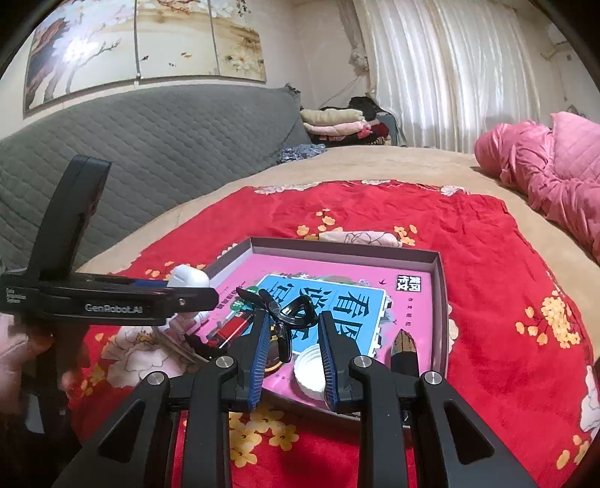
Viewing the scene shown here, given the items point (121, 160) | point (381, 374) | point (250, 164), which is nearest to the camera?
point (381, 374)

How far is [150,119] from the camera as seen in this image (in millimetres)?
654

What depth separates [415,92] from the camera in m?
1.809

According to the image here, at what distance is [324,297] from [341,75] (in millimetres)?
2879

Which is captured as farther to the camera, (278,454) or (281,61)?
(281,61)

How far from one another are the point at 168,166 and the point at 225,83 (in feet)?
3.038

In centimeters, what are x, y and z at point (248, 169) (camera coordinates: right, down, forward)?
(-25.5, -47.0, 116.0)

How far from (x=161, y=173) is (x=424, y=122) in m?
2.603

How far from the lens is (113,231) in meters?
0.585

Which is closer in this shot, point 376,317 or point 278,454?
point 278,454

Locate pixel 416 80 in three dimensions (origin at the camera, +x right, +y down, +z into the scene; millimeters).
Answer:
(1314, -1932, 1719)

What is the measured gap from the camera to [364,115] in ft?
6.656

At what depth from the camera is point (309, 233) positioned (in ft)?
1.384

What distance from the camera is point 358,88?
2.103m

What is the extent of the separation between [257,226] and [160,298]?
0.392 m

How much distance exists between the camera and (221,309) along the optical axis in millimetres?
278

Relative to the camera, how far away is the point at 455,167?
79.9 centimetres

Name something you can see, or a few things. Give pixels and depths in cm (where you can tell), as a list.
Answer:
- case (187,277): 18.0 cm
- black strap (296,311)
- white cap (309,371): 17.4 cm
